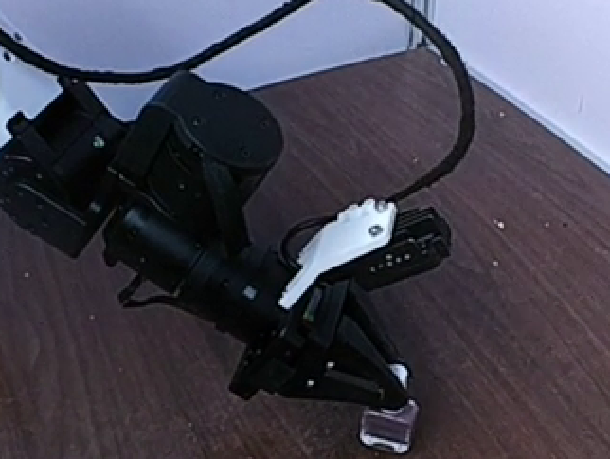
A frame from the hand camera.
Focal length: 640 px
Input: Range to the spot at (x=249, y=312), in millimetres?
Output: About 353 millimetres from the camera.
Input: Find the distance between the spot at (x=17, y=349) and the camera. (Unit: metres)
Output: Maybe 0.494 metres.
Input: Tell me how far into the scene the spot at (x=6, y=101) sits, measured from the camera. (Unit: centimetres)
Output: The spot at (x=6, y=101) sits about 31.2 centimetres away.
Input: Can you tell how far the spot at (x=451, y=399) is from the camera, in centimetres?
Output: About 45.2 centimetres.
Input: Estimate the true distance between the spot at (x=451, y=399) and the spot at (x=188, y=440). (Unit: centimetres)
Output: Close to 19.3 centimetres.
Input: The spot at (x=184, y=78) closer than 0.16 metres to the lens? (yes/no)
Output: no
